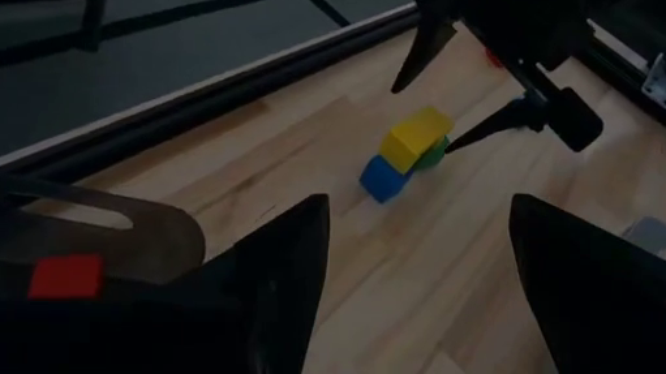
**In OpenGL-style texture coordinates with v = 0 at the bottom of the image, which has the smaller v, the yellow block at column 415, row 134 or the red block at column 67, row 278? Return JSON.**
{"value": "the red block"}

**Should a planner that only sees the right half of the picture be able to grasp the red block at column 67, row 278? Return JSON.**
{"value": "no"}

**To stop the yellow block at column 415, row 134 from being pushed sideways into the red block at column 67, row 278, which side of the yellow block at column 415, row 134 should a stopper go on, left or right, as the camera sees it? Return JSON.**
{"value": "left"}

**If a gradient fades the image to black at its bottom edge, which of the red block at column 67, row 278 or the yellow block at column 415, row 134 would be dimmed more? Return JSON.**
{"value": "the red block"}

